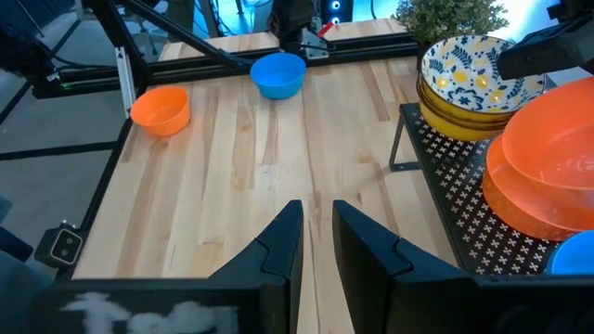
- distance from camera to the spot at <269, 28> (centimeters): 66.6
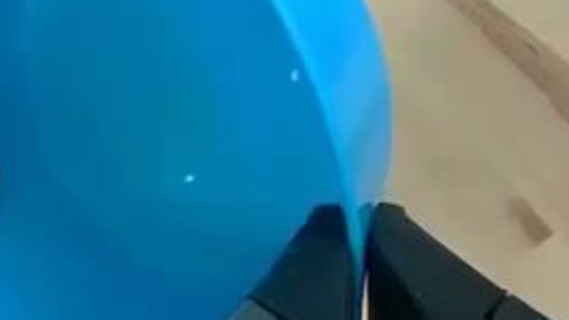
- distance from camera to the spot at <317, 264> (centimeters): 8.4
